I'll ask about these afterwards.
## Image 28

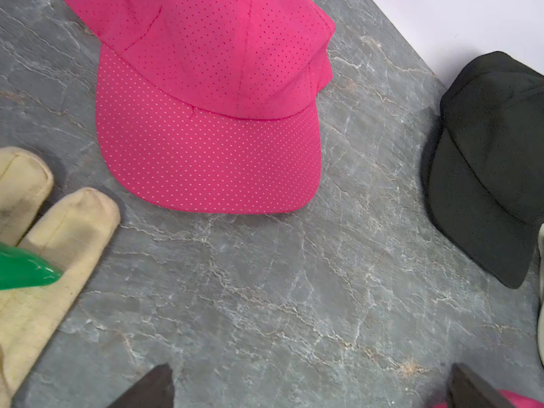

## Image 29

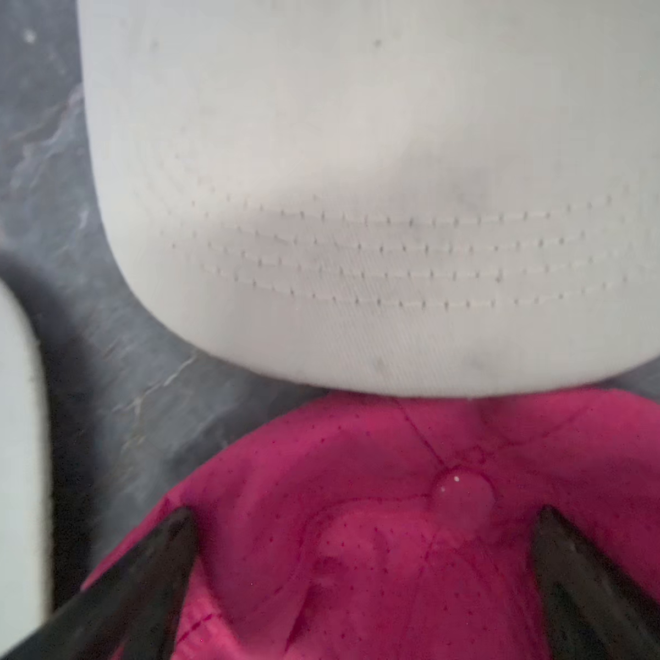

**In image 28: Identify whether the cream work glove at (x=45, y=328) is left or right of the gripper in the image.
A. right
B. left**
B

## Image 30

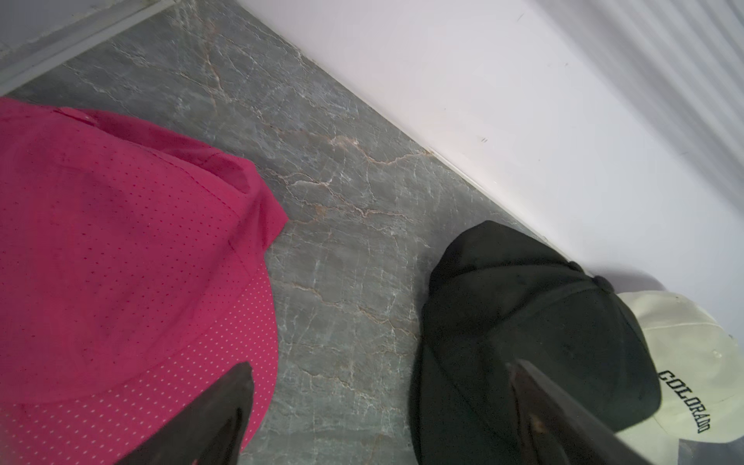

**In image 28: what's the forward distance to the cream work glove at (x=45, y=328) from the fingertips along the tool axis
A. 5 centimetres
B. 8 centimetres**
A

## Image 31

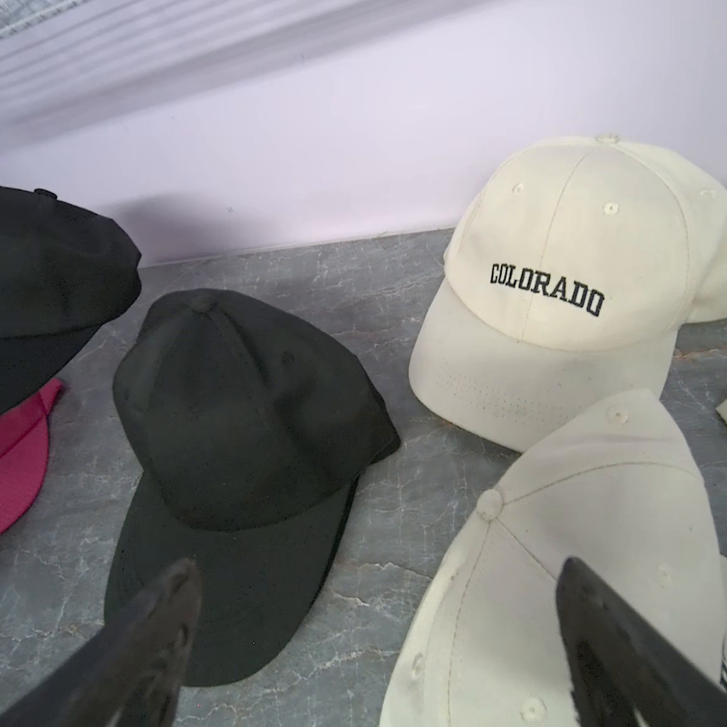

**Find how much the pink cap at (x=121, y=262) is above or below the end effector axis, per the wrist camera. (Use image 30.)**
Up: 2 centimetres.

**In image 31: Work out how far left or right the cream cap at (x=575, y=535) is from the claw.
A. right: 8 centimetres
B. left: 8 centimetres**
A

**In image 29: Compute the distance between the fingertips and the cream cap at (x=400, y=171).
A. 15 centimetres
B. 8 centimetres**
B

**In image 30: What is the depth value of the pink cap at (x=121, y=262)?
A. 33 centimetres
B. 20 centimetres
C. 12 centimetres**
C

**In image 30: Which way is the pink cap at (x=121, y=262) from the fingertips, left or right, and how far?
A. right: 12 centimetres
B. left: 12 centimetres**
B

